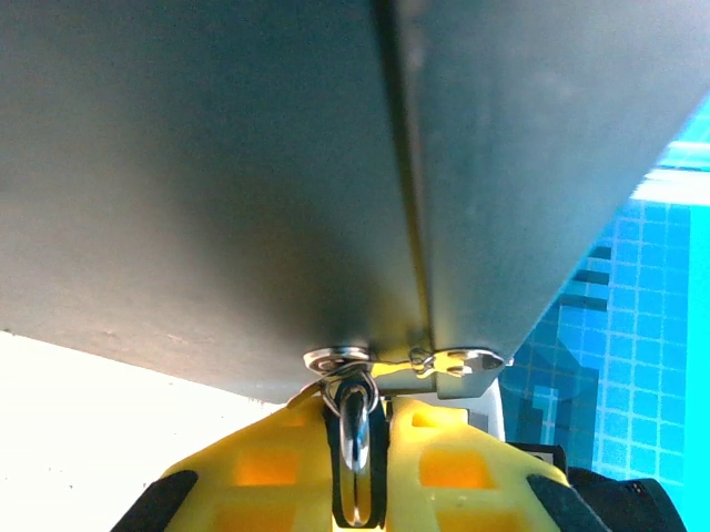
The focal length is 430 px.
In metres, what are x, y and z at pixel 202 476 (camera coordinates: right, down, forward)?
(-0.022, 0.030, 0.061)

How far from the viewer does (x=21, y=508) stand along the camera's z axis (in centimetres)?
10.5

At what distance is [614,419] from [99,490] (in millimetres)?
670

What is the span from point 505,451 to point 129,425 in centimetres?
12.0

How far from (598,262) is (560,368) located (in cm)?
18.2

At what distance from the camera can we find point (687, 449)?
0.576 metres

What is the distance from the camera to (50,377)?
0.352ft

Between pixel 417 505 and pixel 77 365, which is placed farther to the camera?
pixel 77 365

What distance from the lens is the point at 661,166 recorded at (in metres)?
0.666

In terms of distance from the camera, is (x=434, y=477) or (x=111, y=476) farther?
(x=111, y=476)

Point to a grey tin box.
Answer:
(279,166)

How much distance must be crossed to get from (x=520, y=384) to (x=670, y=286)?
0.271 meters

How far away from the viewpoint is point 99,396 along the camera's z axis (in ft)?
0.404

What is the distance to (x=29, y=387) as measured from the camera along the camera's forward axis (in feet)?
0.335

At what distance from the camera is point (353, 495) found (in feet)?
0.233

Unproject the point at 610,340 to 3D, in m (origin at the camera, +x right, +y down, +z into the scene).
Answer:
(0.383, 0.113, 0.640)

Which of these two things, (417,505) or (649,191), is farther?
(649,191)

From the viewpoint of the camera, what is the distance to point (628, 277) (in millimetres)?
663
